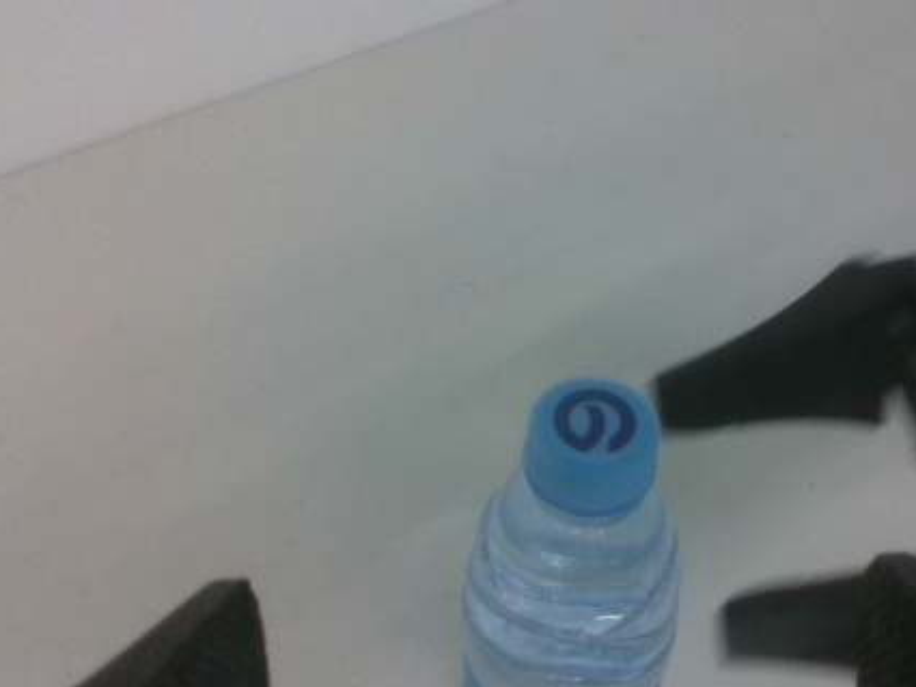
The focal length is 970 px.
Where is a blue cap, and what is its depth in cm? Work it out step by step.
Pixel: (595, 427)
Edge pixels: (585, 515), (597, 382)
Apparent size = √((597 - 585)² + (515 - 382)²) = 134 px
Actual size ≈ 3.2 cm
Depth = focal length × actual size / apparent size = 970 × 3.2 / 134 = 23.2 cm
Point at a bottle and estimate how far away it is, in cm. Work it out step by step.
Pixel: (572, 580)
Edge pixels: (466, 577), (677, 577)
Apparent size = 677 - 466 = 211 px
Actual size ≈ 5.9 cm
Depth = focal length × actual size / apparent size = 970 × 5.9 / 211 = 27.1 cm
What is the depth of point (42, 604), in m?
0.376
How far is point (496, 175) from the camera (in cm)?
56.0
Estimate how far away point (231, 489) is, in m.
0.413
